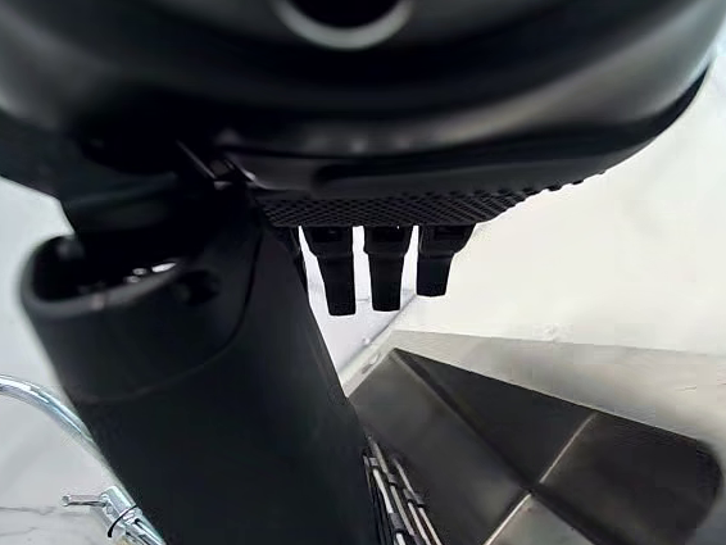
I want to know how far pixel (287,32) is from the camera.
44 mm
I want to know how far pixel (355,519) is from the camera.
71 mm
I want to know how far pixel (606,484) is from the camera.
141 mm
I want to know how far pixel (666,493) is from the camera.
119 mm
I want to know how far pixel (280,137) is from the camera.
51 mm
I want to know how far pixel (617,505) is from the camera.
135 mm
